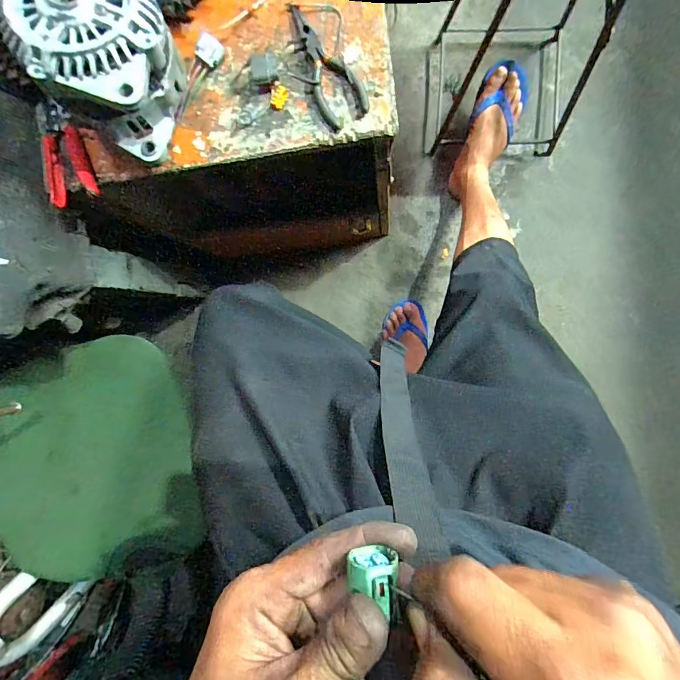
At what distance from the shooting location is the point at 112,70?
0.361 meters

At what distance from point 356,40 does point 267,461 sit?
46.6 cm

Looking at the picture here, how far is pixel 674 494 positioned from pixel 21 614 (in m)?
1.457

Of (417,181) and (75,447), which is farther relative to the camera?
(417,181)

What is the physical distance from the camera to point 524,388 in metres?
0.409

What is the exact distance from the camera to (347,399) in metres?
0.388

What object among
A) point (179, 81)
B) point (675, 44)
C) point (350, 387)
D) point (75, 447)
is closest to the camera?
point (350, 387)

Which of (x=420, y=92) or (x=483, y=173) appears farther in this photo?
(x=420, y=92)

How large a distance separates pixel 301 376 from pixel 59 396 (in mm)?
528

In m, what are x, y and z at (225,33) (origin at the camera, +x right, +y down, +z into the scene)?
(-0.134, -0.359, 0.470)

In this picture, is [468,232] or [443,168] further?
[443,168]

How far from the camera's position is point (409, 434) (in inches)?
13.98

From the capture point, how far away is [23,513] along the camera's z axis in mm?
712

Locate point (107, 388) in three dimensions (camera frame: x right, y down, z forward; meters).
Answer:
(-0.409, 0.085, 0.709)

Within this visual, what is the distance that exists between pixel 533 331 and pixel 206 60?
0.485m

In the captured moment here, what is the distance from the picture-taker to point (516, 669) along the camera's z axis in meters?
0.119

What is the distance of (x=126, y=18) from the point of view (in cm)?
36.1

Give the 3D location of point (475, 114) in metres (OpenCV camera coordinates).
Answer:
(0.277, -0.459, 0.814)

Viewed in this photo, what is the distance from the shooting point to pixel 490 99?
786 millimetres

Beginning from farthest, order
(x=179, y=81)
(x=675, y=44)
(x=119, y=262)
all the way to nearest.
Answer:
(x=675, y=44) > (x=119, y=262) > (x=179, y=81)

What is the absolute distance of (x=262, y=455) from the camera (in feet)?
1.192

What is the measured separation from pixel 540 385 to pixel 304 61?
1.472 ft

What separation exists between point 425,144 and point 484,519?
87.5 cm
